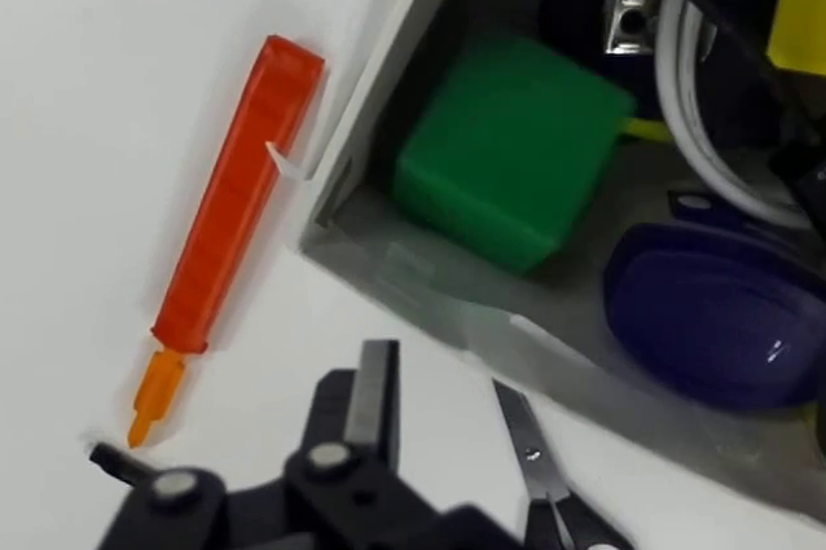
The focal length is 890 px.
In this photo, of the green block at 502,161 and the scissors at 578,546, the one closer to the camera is the green block.
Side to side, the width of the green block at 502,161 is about 2.1 in.
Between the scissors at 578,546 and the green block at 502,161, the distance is 7.6 in.
